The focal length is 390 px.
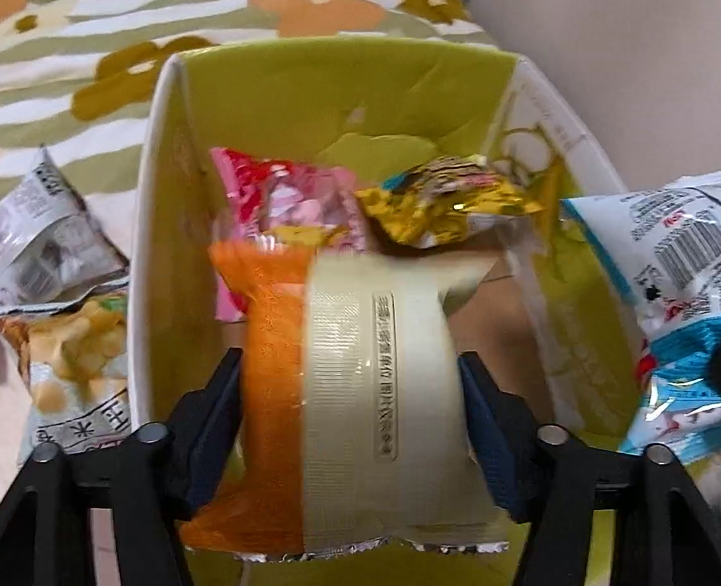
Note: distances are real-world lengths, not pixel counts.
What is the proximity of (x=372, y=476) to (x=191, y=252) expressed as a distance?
16.1cm

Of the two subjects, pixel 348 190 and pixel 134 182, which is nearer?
pixel 348 190

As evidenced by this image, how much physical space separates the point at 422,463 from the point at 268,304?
0.169ft

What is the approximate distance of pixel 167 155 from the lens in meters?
0.169

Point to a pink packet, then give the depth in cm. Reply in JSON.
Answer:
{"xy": [285, 192], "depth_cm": 20.1}

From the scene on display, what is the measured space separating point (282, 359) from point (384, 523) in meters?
0.047

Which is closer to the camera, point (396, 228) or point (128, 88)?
point (396, 228)

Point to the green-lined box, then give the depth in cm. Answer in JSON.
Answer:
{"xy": [290, 78], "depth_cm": 21.5}

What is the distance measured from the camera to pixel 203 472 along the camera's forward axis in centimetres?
6.9

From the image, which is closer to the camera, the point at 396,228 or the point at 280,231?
the point at 280,231

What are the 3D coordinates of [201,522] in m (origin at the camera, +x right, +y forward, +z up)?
(-0.039, 0.080, -0.058)

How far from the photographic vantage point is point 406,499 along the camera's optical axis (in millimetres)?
82

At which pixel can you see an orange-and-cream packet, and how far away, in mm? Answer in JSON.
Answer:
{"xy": [373, 314], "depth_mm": 90}

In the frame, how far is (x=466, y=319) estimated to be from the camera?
27.9 centimetres

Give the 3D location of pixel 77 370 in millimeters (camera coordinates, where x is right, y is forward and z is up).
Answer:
(-142, 158, -42)

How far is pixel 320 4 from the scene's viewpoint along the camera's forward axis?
659 mm

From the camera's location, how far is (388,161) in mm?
293

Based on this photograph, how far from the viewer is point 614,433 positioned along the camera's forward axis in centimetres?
20.0

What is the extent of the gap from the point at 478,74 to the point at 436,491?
0.270 m

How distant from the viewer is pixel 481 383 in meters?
0.090
